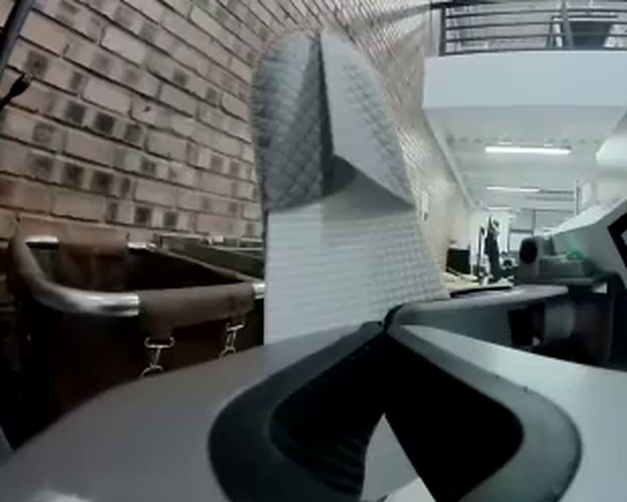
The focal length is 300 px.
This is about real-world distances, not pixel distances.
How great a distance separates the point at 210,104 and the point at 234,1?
0.352 metres

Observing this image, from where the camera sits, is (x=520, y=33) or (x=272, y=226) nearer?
(x=272, y=226)

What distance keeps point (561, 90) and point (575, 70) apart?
0.283 m

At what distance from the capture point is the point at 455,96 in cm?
254.4

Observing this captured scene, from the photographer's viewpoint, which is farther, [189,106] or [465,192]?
[465,192]

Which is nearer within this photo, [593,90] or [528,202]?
[593,90]

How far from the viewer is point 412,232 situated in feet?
0.598

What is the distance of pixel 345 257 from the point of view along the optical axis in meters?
0.169

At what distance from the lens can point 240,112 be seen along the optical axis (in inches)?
35.77

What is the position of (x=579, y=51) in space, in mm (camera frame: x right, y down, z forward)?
(2534, -1837, 1832)

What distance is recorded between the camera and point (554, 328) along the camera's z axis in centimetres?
14.5

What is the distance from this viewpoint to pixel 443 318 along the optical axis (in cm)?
15.5

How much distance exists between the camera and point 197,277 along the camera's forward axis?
569 millimetres

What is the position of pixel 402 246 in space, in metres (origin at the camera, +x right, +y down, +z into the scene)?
(0.053, -0.001, 0.179)

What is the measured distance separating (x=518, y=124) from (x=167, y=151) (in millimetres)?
3461

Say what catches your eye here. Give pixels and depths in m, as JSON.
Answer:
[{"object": "slipper", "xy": [321, 192], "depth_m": 0.173}]

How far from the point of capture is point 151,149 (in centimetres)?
70.3

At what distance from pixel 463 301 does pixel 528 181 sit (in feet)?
19.052
